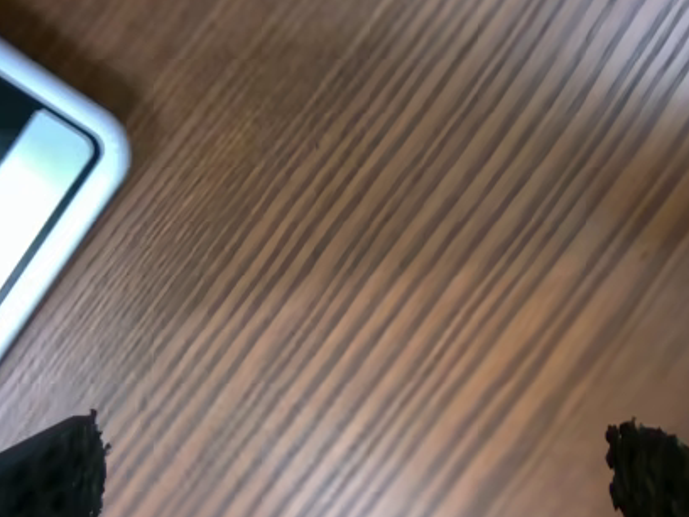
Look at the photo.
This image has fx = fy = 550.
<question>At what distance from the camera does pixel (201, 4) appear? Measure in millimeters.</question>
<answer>about 153 millimetres</answer>
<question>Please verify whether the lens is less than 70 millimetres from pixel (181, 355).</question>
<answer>no</answer>
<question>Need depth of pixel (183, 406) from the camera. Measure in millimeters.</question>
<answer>about 174 millimetres</answer>
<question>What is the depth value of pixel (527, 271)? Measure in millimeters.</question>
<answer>about 193 millimetres</answer>
